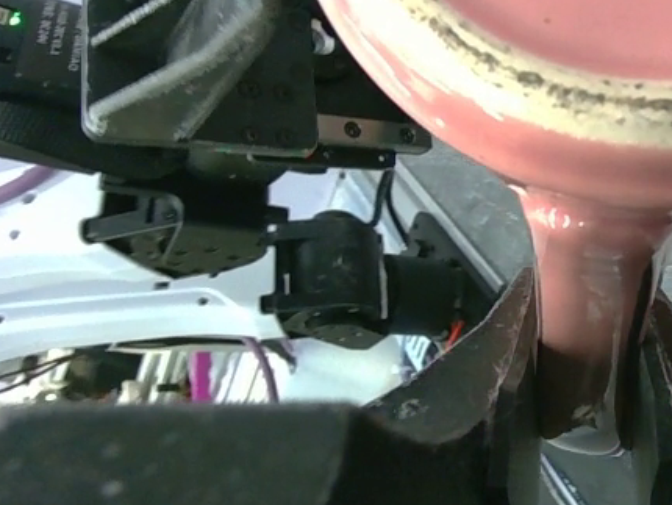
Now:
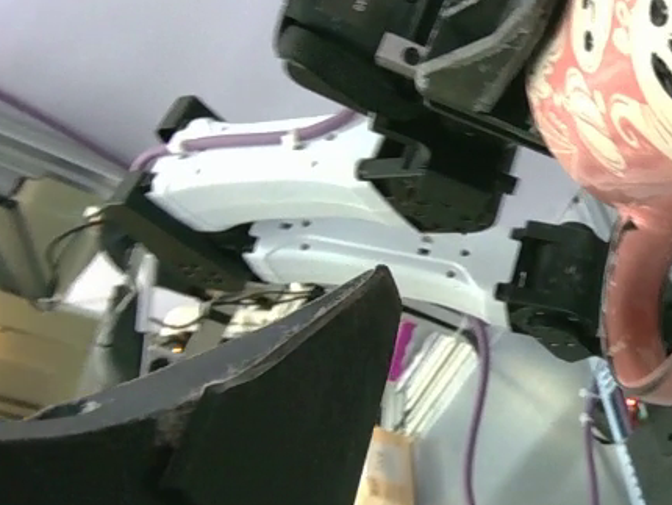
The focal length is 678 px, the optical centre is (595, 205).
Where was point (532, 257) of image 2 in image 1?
[291, 259]
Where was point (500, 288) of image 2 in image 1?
[265, 301]
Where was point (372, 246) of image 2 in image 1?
[94, 296]
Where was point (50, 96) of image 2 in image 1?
out of view
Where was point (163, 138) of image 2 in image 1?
out of view
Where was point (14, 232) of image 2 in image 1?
out of view
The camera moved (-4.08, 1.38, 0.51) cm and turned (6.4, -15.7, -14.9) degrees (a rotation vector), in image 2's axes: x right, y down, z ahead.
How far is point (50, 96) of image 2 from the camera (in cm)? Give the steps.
Match in image 1: out of view, so can't triangulate
Depth: about 64.5 cm
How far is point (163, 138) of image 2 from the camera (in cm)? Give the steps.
Match in image 1: out of view, so can't triangulate
Depth: about 44.4 cm
